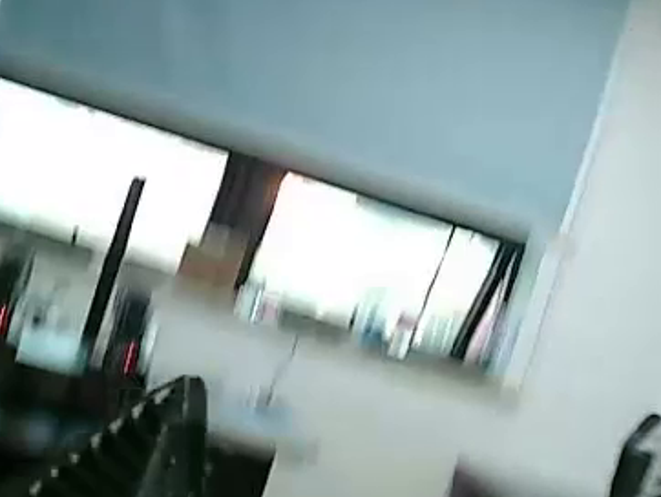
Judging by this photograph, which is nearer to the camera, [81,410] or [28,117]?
[81,410]

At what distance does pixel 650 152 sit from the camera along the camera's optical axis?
2.256m

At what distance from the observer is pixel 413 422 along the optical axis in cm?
215.3

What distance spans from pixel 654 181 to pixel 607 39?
1.267 feet

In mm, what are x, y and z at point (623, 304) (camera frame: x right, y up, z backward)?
(757, -146, -2266)

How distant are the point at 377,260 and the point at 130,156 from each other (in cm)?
67.6

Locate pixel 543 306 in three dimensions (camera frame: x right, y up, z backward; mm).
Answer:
(540, -148, -2199)

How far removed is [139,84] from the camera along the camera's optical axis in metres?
1.996

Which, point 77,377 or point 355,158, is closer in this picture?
point 77,377

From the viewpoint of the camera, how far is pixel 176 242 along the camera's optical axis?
2.033 meters

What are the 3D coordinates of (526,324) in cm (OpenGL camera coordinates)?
(50.1, -19.6, -220.5)

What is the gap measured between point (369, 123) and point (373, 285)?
16.20 inches

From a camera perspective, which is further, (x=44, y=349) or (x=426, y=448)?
(x=426, y=448)

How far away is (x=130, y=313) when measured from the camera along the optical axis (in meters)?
1.659

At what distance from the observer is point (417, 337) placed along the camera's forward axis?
2.159 m

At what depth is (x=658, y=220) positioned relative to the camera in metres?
2.268

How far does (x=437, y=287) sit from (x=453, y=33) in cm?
64.1

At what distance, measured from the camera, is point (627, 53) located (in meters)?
2.235

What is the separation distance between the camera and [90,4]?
6.396 ft

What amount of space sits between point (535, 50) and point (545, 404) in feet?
2.991

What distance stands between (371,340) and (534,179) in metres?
0.588
